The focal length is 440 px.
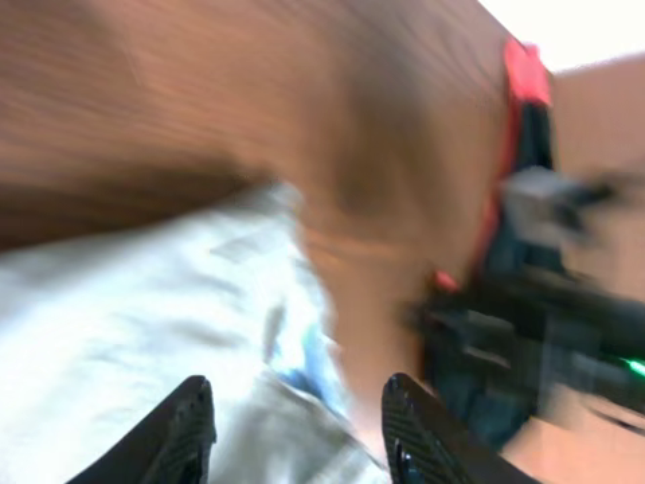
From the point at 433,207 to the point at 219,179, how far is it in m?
0.297

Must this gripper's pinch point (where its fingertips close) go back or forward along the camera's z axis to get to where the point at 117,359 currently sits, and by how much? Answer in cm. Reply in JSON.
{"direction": "forward", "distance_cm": 13.6}

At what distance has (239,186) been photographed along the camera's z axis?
0.301 metres

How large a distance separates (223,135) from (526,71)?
2.004 ft

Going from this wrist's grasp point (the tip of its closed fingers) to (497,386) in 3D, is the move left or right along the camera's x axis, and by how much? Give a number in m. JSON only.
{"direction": "right", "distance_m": 0.108}

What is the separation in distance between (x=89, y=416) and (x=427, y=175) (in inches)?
15.90

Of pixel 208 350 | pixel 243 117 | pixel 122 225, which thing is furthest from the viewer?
pixel 243 117

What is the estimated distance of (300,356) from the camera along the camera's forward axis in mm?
329

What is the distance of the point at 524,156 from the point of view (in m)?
0.712

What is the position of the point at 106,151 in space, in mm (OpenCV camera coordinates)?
(-118, -50, 232)

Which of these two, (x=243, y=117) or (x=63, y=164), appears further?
(x=243, y=117)

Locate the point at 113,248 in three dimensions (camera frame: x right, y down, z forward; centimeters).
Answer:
(-11.3, 0.3, 23.0)

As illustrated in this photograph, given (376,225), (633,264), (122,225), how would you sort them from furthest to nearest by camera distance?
(633,264), (376,225), (122,225)

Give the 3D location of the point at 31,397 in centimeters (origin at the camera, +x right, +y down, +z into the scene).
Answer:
(-13.9, 7.4, 19.9)

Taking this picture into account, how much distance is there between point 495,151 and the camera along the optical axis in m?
0.650

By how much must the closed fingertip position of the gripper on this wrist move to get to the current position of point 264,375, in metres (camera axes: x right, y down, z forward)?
(-0.035, 0.060, 0.211)

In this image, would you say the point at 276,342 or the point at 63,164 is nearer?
the point at 63,164

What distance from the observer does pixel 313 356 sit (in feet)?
1.109

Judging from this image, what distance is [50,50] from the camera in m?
0.209

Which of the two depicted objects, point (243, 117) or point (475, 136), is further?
point (475, 136)

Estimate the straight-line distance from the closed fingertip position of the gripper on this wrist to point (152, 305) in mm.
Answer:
175

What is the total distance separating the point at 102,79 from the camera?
0.752 ft

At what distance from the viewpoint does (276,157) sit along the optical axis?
326 mm

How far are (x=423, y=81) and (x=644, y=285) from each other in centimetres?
58.7

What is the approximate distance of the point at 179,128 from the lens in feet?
0.869

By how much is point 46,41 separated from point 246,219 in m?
0.149

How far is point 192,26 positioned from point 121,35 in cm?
5.0
